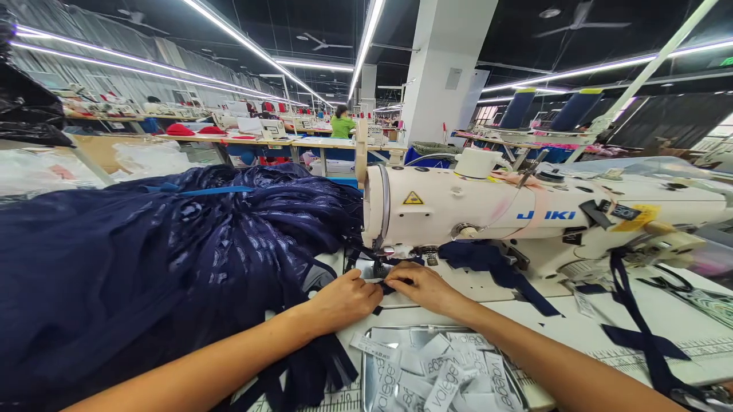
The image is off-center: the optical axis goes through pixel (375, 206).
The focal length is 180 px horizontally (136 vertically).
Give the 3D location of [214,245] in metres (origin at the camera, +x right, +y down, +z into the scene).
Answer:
(-0.197, 0.063, 0.222)

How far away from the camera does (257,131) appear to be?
5.612 ft

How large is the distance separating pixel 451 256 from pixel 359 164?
11.63 inches

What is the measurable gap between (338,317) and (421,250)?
5.73 inches

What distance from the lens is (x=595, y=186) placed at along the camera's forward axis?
22.4cm

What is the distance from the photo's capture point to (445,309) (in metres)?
0.21

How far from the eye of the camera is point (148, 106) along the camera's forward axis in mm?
4109

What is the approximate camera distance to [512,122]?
0.45 meters

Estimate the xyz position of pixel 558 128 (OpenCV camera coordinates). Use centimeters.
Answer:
(46.7, -26.5, 46.3)

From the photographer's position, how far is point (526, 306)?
288 millimetres

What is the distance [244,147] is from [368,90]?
785.7cm

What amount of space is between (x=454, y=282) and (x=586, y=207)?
0.24 m

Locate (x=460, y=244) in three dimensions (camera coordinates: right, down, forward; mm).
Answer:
(172, 104, 368)

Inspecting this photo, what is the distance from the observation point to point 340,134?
2698 mm

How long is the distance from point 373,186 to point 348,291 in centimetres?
17.7

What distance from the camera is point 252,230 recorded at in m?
0.27

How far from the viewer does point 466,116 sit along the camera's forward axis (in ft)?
8.28
